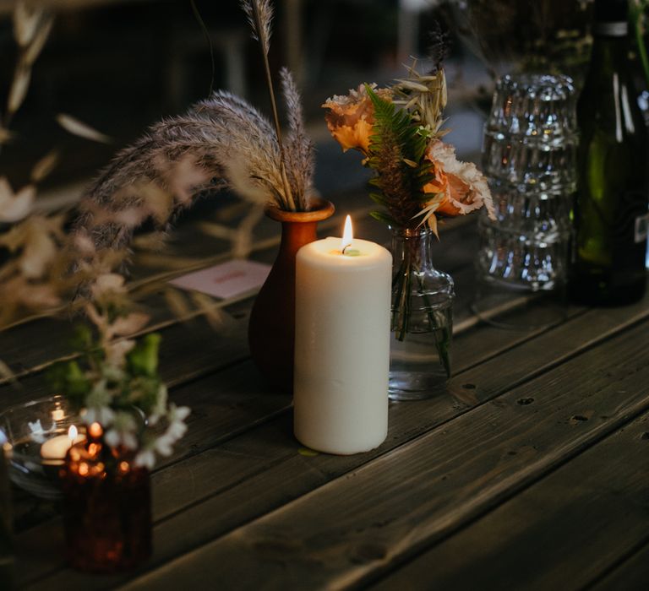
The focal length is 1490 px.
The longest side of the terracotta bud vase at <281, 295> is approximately 14.6 cm.
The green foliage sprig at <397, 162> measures 4.5 cm across.
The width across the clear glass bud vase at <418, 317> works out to 4.9 cm.
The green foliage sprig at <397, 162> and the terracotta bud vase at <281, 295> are 15.2 cm apart.
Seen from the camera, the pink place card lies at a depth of 145.4 cm.
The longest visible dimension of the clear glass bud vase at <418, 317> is 13.6 cm.
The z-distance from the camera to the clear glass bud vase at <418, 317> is 118.3 cm.
